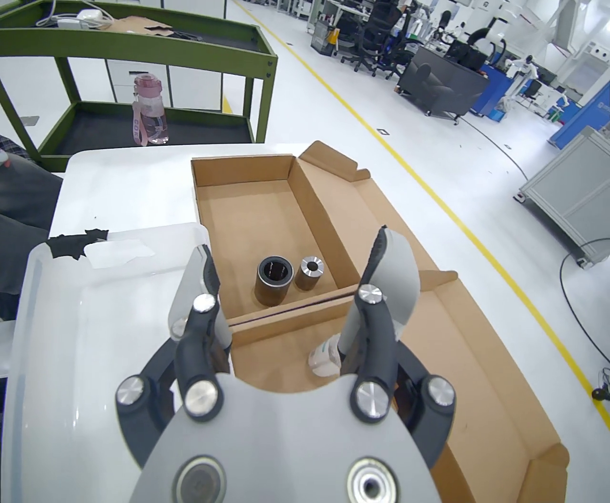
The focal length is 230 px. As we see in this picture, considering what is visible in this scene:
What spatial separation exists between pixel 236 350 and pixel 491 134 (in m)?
4.860

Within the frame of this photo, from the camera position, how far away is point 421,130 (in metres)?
2.643

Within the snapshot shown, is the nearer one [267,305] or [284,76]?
[267,305]

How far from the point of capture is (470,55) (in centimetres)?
261.3

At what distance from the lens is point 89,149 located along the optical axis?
70.8 centimetres

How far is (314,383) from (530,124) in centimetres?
793.7

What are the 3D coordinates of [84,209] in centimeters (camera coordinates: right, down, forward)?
(-38.4, -5.7, 39.4)

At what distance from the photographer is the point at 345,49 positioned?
3851 mm

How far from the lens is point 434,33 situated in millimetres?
2902

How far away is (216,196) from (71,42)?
1.467 feet

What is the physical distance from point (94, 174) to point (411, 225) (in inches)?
62.50

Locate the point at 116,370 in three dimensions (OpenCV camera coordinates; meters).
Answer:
(-0.228, 0.163, 0.275)

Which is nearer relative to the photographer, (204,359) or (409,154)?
(204,359)

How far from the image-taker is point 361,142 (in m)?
2.044

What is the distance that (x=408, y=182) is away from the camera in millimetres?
1838

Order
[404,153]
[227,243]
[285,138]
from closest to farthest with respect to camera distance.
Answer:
[227,243]
[285,138]
[404,153]

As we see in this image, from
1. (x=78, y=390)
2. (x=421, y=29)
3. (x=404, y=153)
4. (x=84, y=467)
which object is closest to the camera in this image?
(x=84, y=467)

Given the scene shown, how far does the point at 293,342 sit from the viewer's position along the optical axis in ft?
1.110

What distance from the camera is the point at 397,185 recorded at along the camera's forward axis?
1.760 meters

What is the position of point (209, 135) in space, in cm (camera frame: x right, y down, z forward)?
(-35.0, -42.2, 89.7)

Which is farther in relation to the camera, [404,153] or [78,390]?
[404,153]

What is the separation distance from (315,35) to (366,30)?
3.119 feet

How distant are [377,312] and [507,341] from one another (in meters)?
1.644
